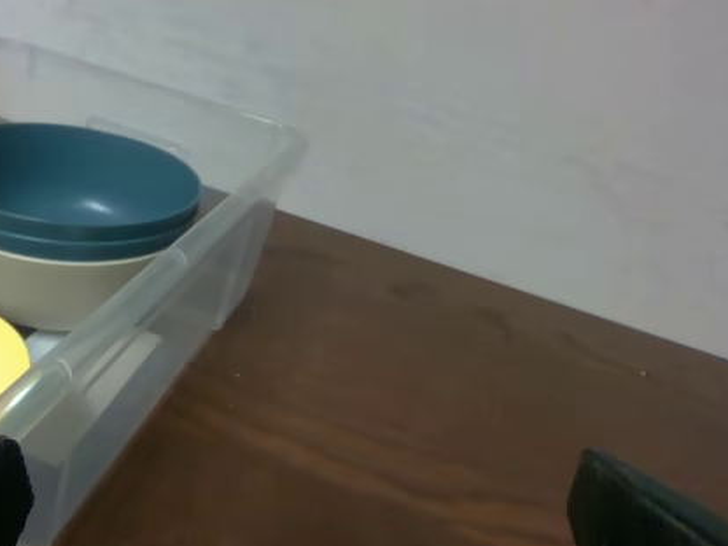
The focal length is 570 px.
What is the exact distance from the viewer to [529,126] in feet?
1.84

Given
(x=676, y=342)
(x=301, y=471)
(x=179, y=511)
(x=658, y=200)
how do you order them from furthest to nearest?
1. (x=676, y=342)
2. (x=658, y=200)
3. (x=301, y=471)
4. (x=179, y=511)

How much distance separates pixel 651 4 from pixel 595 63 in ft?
0.19

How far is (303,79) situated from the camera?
56.9cm

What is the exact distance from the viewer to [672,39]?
0.52 m

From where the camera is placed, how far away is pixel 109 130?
0.42 m

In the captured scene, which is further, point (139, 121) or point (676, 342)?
point (676, 342)

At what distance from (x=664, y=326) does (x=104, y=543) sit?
0.58m

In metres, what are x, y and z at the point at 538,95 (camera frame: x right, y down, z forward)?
(0.158, -0.163, 0.549)

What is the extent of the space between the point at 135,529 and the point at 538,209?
47.8 cm

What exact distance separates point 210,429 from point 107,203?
188 mm

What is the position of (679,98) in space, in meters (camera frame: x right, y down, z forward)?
(0.274, -0.153, 0.537)

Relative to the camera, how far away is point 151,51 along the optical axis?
578 millimetres

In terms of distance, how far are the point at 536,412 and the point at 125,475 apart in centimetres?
30.6

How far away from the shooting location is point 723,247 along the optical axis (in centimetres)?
58.9

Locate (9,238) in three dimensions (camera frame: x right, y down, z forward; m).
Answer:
(-0.188, -0.018, 0.279)

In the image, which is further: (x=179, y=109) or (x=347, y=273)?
(x=347, y=273)

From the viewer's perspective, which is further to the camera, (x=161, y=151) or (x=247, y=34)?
(x=247, y=34)

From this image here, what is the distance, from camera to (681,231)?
0.59m

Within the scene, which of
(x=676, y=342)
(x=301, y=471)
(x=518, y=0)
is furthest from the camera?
(x=676, y=342)

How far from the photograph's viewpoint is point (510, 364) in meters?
0.50

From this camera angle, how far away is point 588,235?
0.60 meters

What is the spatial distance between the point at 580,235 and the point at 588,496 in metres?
0.54
